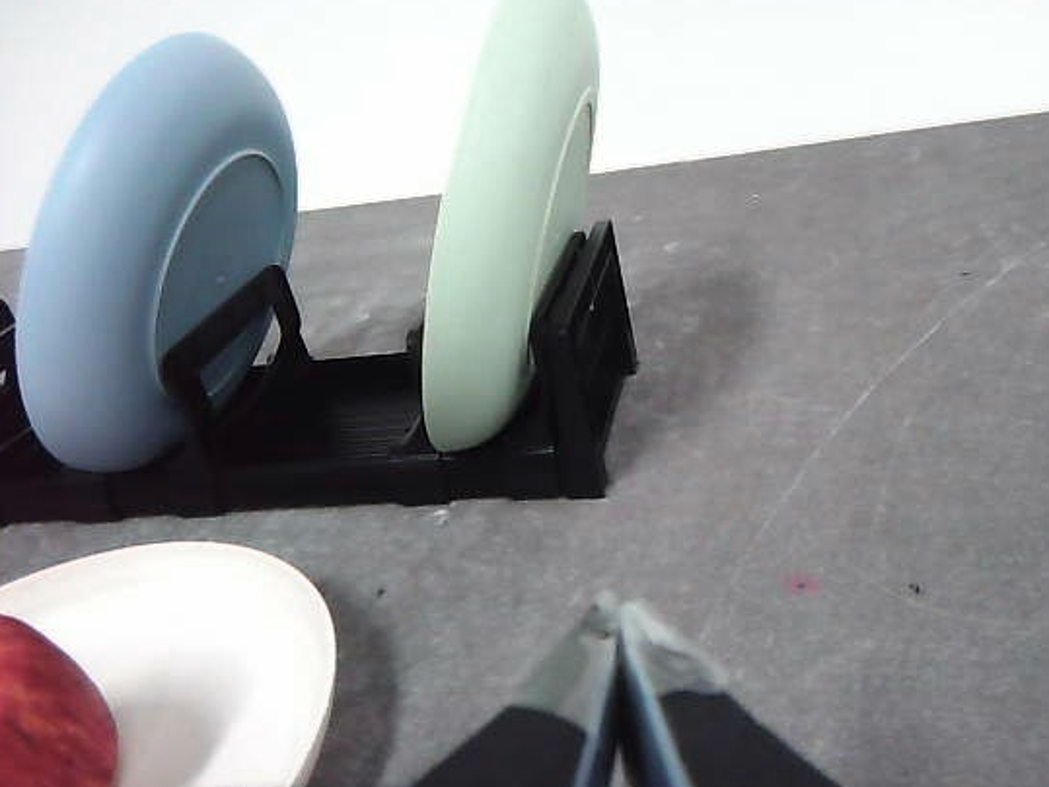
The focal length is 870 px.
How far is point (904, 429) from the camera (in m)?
0.366
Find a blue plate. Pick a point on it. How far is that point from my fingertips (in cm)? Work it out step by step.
Where the fingertips would meet: at (619, 624), depth ≈ 13.4 cm
Blue plate: at (170, 203), depth ≈ 33.1 cm
Forward = object depth - fingertip depth = 33.1 - 13.4 = 19.7 cm
Right of the fingertips ≈ -16.9 cm
Down from the fingertips ≈ -12.0 cm
Total distance = √(forward² + right² + down²) = √(19.7² + (-16.9)² + (-12.0)²) = 28.6 cm
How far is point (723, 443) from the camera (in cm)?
38.2
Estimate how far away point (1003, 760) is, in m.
0.235
